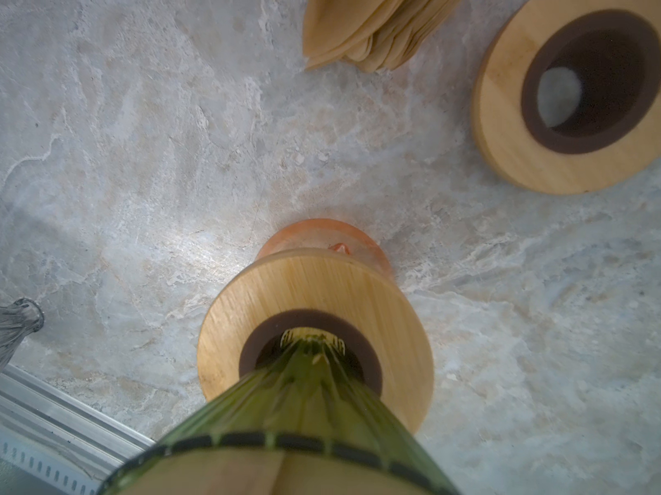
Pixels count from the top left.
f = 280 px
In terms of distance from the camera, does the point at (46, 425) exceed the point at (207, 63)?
yes
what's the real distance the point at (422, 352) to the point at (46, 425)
approximately 39.9 centimetres
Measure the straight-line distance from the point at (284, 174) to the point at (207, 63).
approximately 8.5 centimetres
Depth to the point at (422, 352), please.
approximately 11.2 centimetres
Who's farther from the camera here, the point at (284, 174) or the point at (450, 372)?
the point at (450, 372)
